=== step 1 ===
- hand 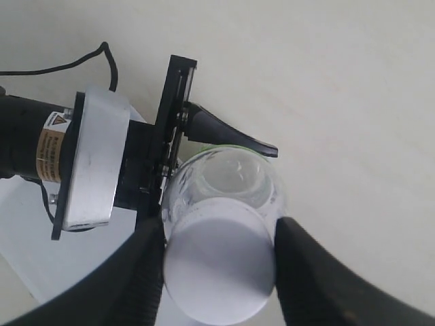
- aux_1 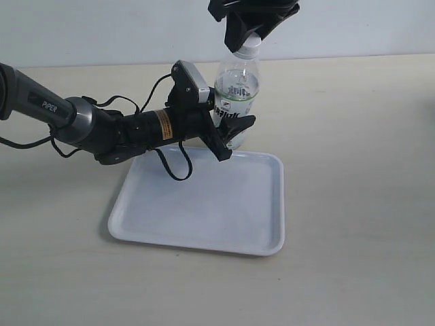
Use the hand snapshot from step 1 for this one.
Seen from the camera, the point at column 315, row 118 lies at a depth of 14.0 inches.
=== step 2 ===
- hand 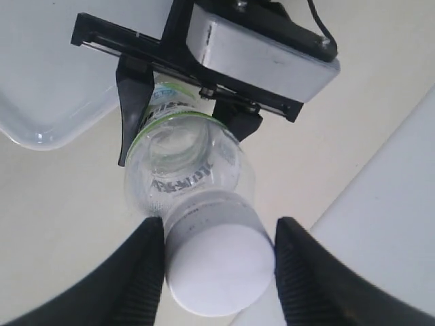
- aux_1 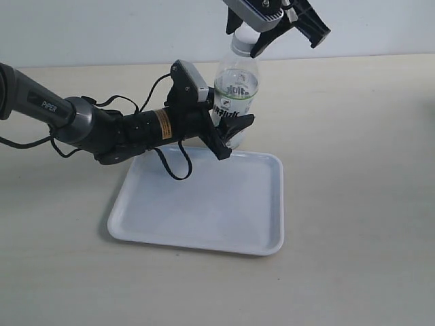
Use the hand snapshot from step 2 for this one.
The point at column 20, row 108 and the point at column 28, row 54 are 1.8 inches apart.
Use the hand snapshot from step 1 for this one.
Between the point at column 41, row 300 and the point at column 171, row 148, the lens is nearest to the point at column 171, row 148.
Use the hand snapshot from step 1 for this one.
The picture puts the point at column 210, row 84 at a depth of 14.3 inches.
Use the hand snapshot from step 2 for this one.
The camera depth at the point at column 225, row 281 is 3.8 inches.
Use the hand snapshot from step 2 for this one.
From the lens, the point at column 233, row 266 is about 3.3 inches away.
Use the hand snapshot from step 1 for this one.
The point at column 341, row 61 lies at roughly 14.2 inches from the camera.
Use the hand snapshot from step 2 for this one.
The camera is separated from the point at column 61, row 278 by 13.9 inches.
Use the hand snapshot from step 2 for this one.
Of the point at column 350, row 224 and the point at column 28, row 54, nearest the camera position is the point at column 28, row 54.
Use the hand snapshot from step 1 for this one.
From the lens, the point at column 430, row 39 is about 14.1 inches away.
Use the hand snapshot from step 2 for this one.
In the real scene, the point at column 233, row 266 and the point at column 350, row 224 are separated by 16.8 inches, point to point.
